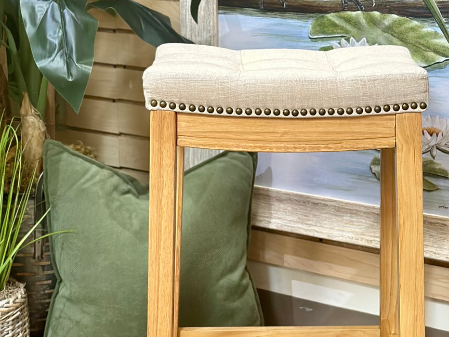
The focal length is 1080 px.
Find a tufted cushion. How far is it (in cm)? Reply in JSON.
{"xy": [284, 80], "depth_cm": 174.4}
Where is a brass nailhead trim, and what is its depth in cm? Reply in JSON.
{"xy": [290, 112], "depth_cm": 175.8}
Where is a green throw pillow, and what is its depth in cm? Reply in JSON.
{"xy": [121, 263], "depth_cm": 217.2}
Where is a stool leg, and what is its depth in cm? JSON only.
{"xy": [159, 290], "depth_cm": 182.3}
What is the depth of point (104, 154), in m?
2.600
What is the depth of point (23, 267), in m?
2.263
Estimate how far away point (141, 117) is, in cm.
251.5
